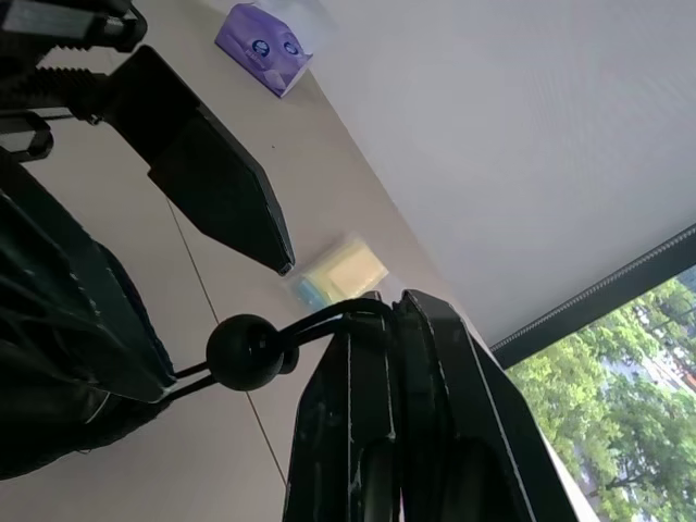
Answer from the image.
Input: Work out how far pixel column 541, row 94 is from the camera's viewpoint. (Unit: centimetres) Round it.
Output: 73
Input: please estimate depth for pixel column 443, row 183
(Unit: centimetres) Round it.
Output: 83
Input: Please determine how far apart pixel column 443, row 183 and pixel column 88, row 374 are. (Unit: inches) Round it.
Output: 32
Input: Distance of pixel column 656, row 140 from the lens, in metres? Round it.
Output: 0.72
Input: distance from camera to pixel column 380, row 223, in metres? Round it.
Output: 0.64
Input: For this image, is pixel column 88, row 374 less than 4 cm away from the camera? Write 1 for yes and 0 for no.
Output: 0
